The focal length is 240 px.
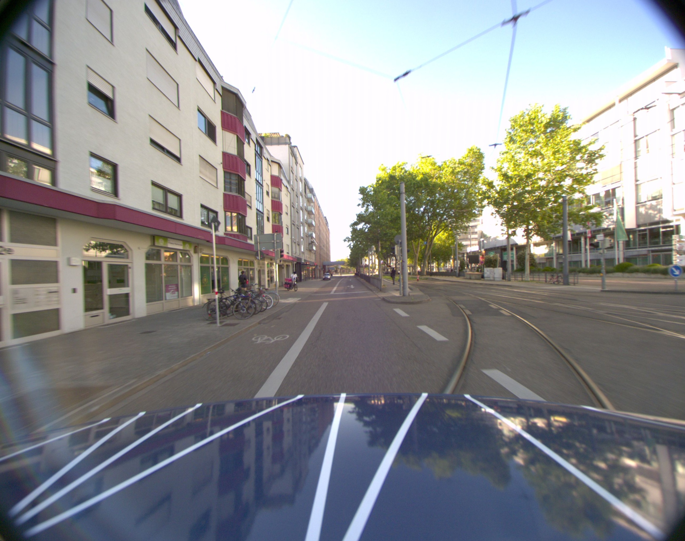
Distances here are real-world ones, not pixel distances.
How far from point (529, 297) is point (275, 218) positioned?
26.0 m

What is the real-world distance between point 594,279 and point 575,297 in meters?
24.4

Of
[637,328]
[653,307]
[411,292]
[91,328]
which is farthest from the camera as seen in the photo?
[411,292]

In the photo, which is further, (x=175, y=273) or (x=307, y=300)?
(x=307, y=300)

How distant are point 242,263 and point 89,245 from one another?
434 inches

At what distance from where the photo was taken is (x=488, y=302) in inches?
516

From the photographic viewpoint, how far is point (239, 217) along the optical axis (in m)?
16.9

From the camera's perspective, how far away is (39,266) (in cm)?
642

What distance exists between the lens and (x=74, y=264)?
7131 millimetres

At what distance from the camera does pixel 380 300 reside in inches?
594

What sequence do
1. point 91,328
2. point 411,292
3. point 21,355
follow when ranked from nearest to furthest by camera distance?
1. point 21,355
2. point 91,328
3. point 411,292

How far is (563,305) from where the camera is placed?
11.6 metres

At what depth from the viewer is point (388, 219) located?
62.9ft

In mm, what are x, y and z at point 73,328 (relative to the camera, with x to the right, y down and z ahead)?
(-8023, 1637, 7137)

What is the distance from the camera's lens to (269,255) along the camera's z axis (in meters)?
21.7

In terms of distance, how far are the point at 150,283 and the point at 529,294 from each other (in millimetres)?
23301

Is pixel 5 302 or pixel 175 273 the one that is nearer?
pixel 5 302

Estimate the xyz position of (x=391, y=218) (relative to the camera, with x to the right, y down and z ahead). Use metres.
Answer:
(3.84, -4.38, 19.36)

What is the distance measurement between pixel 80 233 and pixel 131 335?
3.63 meters

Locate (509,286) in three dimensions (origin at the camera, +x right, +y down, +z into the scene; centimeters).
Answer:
(1623, 128, 2358)

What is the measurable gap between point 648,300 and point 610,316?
21.8 ft

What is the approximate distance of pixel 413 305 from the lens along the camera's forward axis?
1111 cm

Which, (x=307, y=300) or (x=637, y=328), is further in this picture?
(x=307, y=300)
